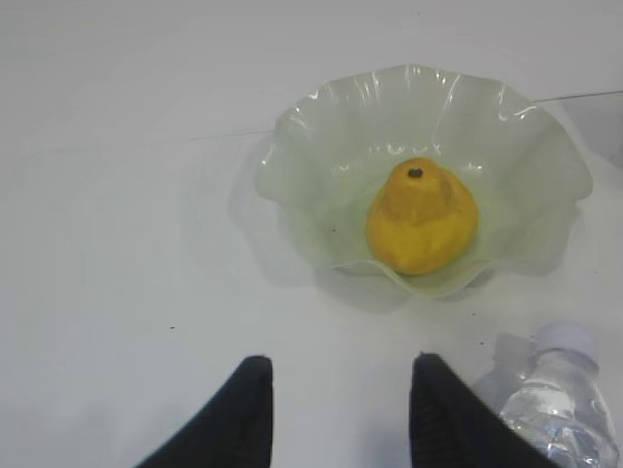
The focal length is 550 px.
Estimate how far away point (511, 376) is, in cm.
33.1
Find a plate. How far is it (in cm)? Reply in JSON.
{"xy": [309, 134], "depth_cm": 41.4}
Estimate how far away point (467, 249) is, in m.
0.383
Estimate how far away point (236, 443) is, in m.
0.085
